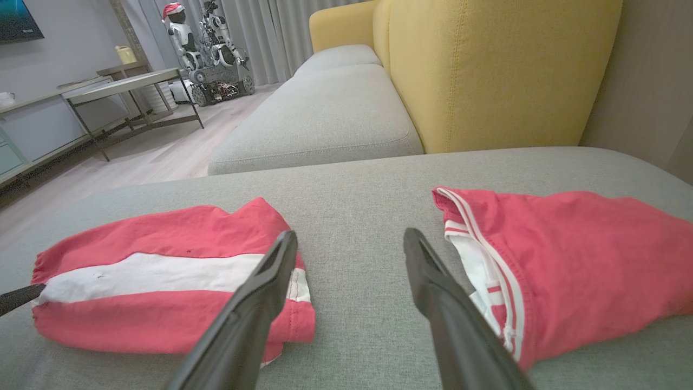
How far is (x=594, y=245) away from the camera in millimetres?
197

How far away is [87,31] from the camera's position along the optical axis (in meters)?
2.344

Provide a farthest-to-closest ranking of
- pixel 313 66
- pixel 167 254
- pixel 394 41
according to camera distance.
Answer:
1. pixel 313 66
2. pixel 394 41
3. pixel 167 254

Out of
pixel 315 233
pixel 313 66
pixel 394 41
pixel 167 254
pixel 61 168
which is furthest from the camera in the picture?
pixel 61 168

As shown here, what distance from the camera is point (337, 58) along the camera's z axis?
1.837 m

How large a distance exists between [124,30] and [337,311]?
394.0 cm

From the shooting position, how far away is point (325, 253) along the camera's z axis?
0.900 ft

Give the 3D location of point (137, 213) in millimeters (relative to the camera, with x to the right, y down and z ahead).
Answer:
(-330, -6, 412)

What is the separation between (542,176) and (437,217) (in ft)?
0.563

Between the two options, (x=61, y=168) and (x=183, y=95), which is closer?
(x=61, y=168)

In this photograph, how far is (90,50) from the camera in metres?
2.375

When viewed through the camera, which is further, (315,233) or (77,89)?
(77,89)

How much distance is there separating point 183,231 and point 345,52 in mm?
2255

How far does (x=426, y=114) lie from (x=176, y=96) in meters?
3.624

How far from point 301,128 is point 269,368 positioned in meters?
0.600

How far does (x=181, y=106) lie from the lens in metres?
3.152

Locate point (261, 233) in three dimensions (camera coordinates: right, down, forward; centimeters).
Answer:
(-7.7, 1.5, 23.8)

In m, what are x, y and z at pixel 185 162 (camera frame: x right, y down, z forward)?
(-0.997, -0.338, 1.635)

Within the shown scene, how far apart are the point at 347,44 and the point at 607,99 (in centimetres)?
254.6

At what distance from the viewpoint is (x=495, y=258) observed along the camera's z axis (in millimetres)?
204

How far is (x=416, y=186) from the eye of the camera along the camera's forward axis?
0.357 meters

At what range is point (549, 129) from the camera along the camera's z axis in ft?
1.719

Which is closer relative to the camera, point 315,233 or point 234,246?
point 234,246
